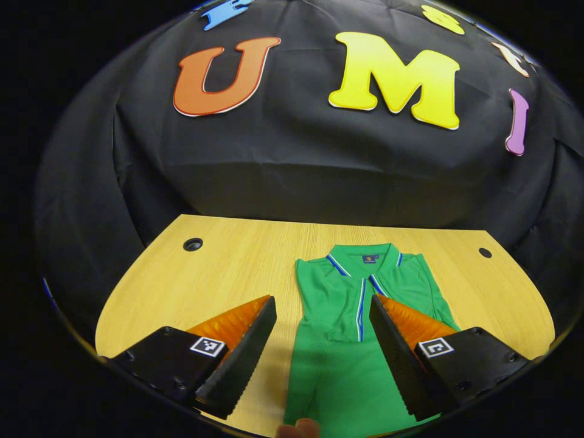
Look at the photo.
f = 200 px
How much depth separates the green shirt at (342,340) from point (224,216)? Use millimeters.
Answer: 340
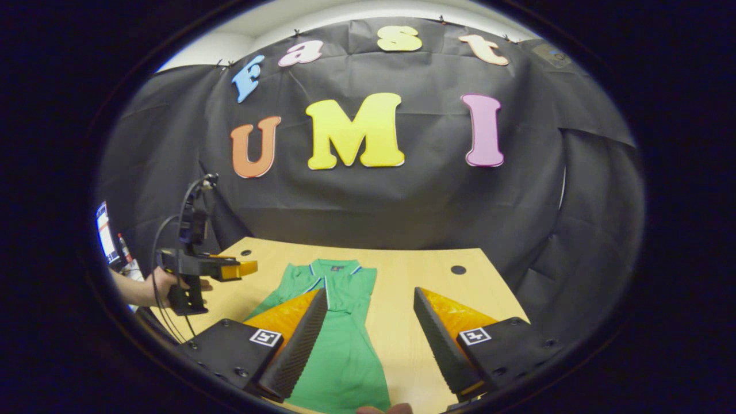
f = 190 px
How much depth separates point (399,343) from point (456,206)? Use millimeters.
Answer: 313
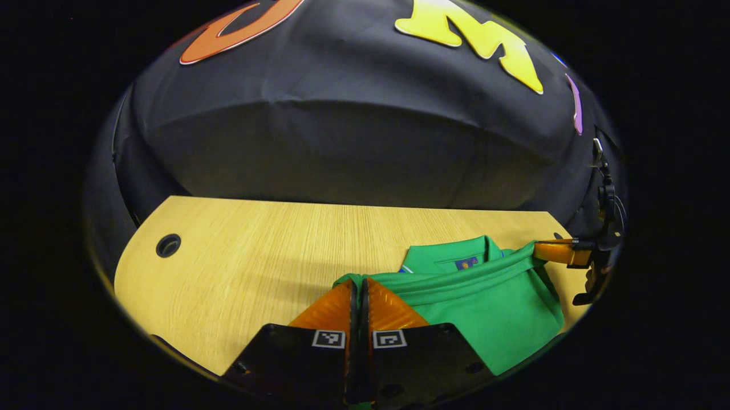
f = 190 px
How much depth separates the wooden table at (257,255) from the collar at (456,254)? Use millimeters.
Answer: 40
